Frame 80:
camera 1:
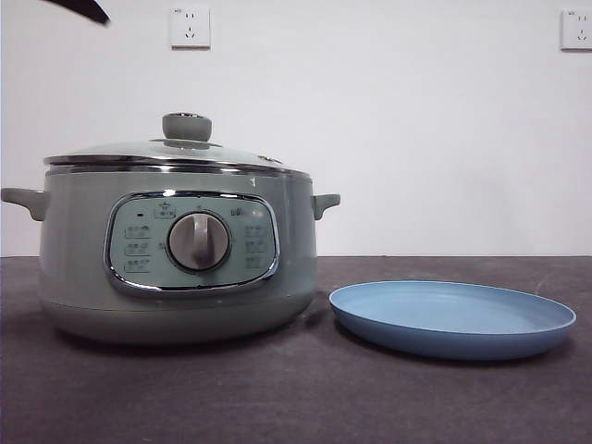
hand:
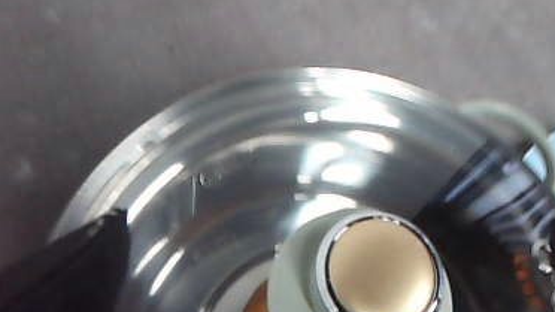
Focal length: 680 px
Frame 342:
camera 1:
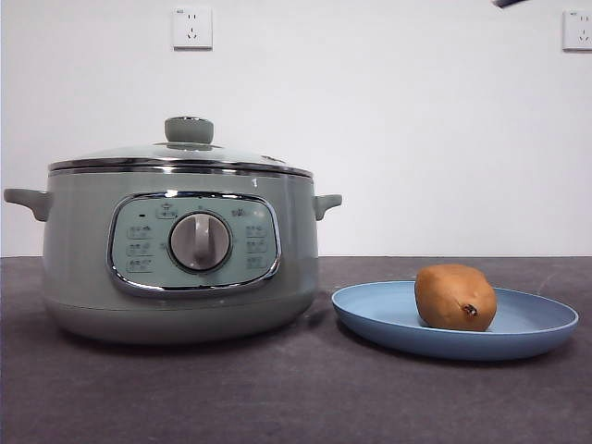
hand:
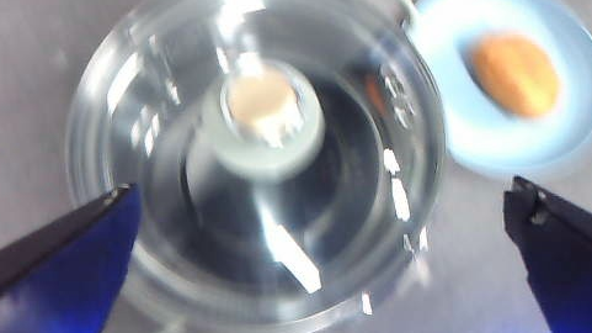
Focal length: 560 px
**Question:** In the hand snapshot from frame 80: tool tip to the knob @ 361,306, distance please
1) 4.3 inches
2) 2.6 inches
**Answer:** 1) 4.3 inches

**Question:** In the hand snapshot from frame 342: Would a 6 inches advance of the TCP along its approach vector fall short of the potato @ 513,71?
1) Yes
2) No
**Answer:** 1) Yes

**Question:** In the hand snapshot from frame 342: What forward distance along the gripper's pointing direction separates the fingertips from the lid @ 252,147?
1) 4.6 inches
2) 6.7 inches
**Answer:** 2) 6.7 inches

